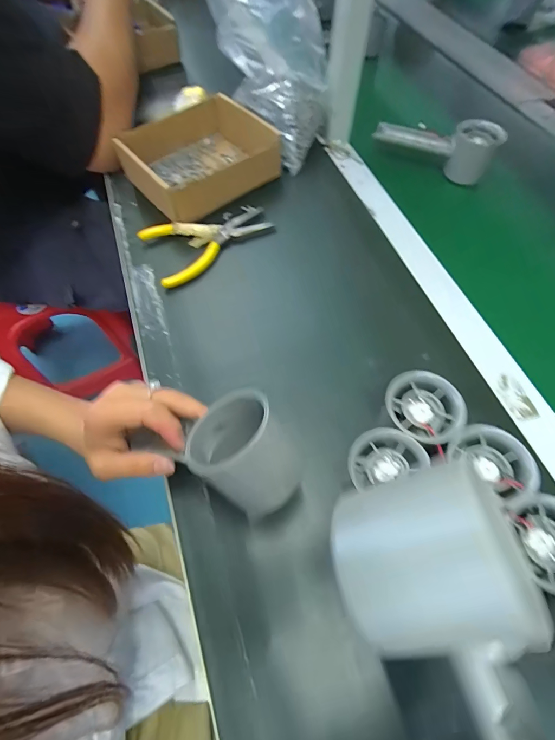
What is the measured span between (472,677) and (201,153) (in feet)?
1.915

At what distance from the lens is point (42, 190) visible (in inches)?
21.89

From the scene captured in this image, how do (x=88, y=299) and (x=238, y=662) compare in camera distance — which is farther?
(x=88, y=299)

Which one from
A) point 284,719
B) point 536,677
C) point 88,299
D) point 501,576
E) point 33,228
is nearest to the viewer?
point 501,576

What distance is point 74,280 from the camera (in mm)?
684

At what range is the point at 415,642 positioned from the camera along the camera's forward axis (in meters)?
0.116

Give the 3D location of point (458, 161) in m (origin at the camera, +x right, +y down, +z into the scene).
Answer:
(0.235, -0.271, 0.477)

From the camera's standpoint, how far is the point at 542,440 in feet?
1.060

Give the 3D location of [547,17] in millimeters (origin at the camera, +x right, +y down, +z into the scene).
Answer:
(516, -676, 701)

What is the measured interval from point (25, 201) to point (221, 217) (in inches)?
14.19

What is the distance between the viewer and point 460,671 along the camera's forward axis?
0.109 metres

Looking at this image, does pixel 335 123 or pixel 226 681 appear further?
pixel 335 123

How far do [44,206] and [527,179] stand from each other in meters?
0.758

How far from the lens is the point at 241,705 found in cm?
36.4

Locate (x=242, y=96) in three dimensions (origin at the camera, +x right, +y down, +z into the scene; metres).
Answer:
(-0.046, -0.359, 0.480)

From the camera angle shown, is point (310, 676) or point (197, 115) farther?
point (197, 115)

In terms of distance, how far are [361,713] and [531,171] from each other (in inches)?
29.20

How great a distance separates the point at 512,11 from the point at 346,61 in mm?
662

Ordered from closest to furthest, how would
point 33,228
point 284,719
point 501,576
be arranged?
1. point 501,576
2. point 284,719
3. point 33,228

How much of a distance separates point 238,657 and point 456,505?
1.296 ft

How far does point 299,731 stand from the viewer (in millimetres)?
344

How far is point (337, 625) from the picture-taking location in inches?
15.73

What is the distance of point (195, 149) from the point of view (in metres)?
0.510
